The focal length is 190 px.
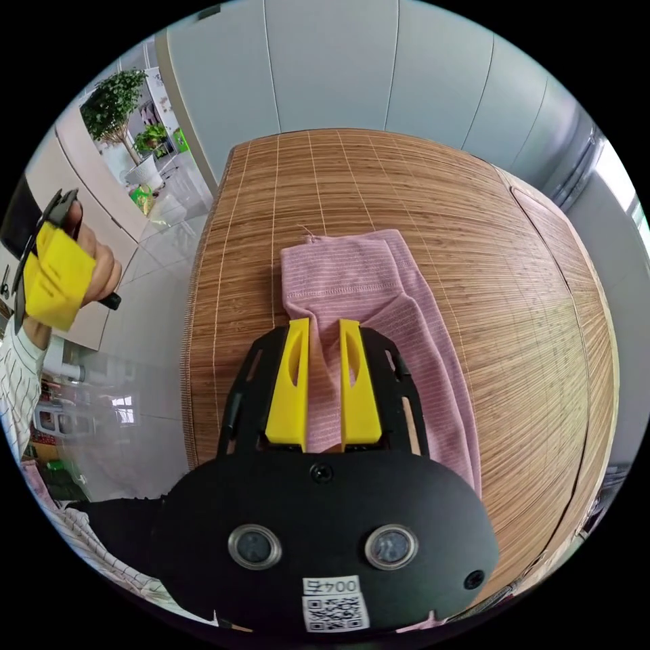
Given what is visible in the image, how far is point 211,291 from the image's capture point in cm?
25.2

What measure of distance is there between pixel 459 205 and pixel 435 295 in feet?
0.947

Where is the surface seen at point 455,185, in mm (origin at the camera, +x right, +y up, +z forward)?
(335, 380, 339)

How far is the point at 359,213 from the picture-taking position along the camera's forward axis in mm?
297

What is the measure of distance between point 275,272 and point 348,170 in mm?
307

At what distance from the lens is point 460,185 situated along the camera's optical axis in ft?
1.118

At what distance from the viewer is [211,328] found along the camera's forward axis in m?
0.236

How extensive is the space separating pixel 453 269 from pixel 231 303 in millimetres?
355

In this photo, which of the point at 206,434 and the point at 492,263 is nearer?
the point at 206,434

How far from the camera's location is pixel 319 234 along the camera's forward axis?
282 mm

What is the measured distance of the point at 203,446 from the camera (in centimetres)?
19.1

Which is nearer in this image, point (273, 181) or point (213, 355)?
point (213, 355)

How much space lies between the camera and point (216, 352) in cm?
22.7

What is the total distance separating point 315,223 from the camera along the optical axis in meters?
0.288

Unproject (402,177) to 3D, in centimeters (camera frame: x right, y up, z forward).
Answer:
(17.4, 35.5, 33.4)

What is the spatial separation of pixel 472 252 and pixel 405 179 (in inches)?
8.95

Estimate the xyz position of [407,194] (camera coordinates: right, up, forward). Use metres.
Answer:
(0.170, 0.288, 0.319)

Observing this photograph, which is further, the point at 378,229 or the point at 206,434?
the point at 378,229

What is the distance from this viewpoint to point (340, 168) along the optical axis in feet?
1.098

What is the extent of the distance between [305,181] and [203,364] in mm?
387

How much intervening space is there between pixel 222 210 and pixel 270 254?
17.6 centimetres
